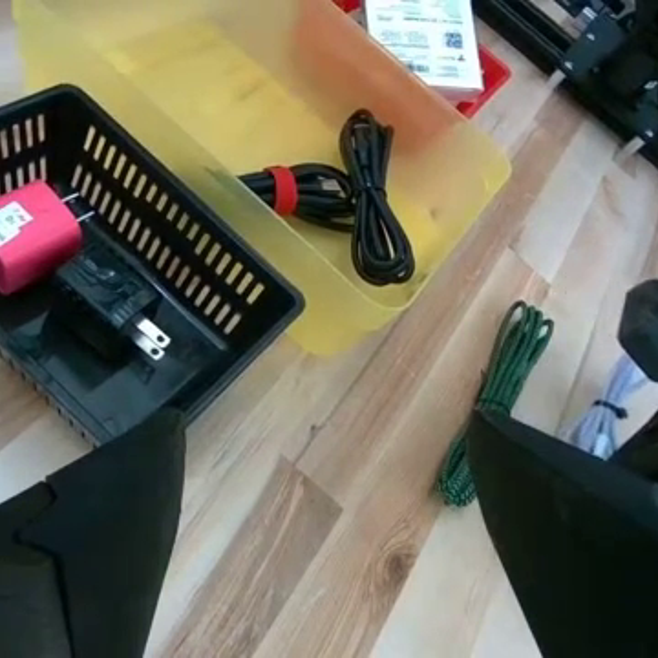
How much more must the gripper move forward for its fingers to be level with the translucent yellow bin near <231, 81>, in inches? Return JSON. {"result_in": 13.8}
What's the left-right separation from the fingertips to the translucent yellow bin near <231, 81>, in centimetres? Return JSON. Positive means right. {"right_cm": -4.4}
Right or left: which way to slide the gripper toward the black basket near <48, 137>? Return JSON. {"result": "left"}
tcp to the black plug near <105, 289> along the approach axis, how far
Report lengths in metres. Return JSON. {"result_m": 0.152}
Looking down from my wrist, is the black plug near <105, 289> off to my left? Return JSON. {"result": true}
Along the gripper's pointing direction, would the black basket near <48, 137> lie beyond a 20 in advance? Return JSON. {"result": false}
